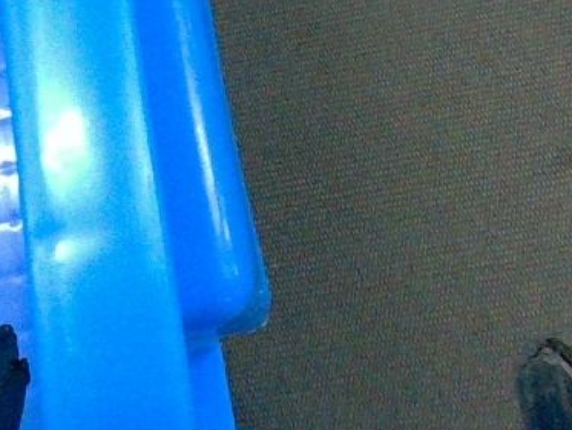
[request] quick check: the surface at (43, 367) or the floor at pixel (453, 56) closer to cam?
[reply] surface at (43, 367)
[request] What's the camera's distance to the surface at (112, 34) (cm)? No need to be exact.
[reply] 7
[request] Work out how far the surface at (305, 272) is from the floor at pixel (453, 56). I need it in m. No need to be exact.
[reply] 0.11
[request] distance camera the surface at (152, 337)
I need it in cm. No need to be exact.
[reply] 6
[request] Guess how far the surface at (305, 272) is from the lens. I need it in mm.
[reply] 233
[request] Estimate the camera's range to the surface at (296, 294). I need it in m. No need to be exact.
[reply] 0.23
